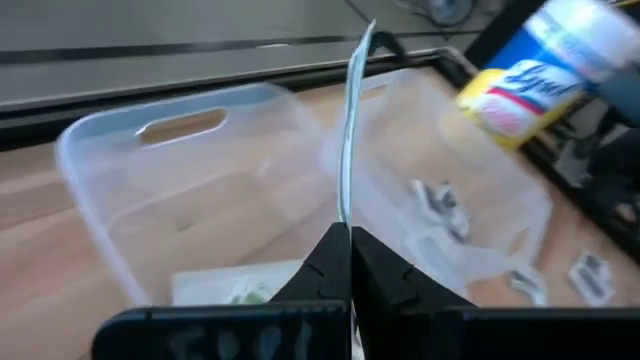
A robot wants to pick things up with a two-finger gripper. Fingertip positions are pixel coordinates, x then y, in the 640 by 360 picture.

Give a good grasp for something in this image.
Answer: [[36, 158], [89, 145]]

